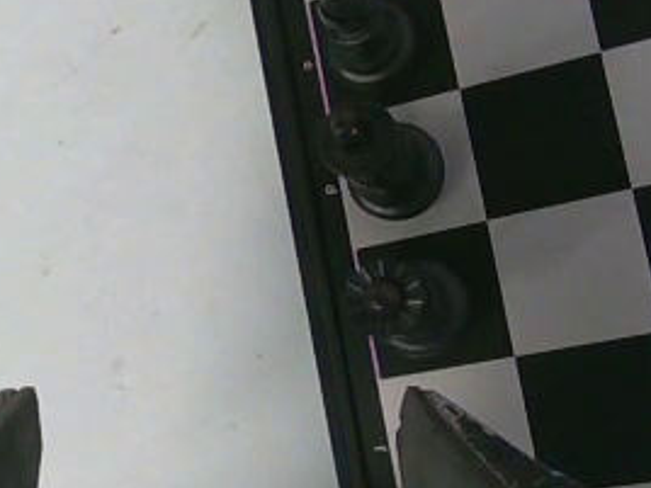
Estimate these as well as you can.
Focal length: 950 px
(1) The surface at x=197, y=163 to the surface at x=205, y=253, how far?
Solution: 28 mm
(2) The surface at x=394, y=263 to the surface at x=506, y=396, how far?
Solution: 45 mm
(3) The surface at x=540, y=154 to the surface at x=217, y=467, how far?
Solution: 129 mm
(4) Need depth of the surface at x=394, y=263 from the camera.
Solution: 255 mm
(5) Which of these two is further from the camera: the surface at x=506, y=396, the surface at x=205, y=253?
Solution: The surface at x=205, y=253
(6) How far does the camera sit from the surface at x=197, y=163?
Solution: 295 mm
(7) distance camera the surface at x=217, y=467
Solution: 283 mm
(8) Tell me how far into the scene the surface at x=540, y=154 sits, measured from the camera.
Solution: 249 mm
